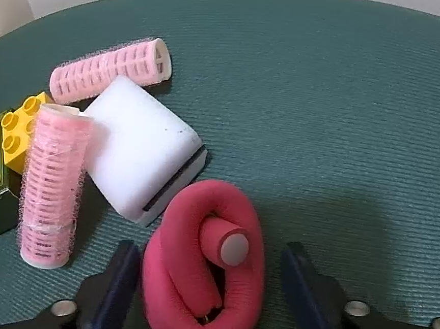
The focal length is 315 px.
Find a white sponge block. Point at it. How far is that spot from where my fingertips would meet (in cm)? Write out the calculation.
Where the fingertips would meet: at (212, 248), depth ~ 12.9 cm
White sponge block: at (142, 147), depth ~ 12.2 cm
Ahead = object depth - fingertip depth = 12.2 - 12.9 = -0.7 cm
Right of the fingertips ~ -2.8 cm
Down from the fingertips ~ -4.2 cm
Distance = sqrt(ahead**2 + right**2 + down**2) = sqrt((-0.7)**2 + (-2.8)**2 + (-4.2)**2) = 5.1 cm
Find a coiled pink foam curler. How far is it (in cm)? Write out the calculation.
Pixel: (202, 273)
Edge pixels: (142, 270), (265, 270)
Span in pixels = 265 - 142 = 123 px
Physical span ~ 4.3 cm
Depth = focal length * physical span / span in pixels = 315 * 4.3 / 123 = 11.0 cm
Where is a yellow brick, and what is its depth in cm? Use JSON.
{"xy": [18, 136], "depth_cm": 13.2}
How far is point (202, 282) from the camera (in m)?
0.101
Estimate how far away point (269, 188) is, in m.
0.132
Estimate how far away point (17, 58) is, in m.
0.229
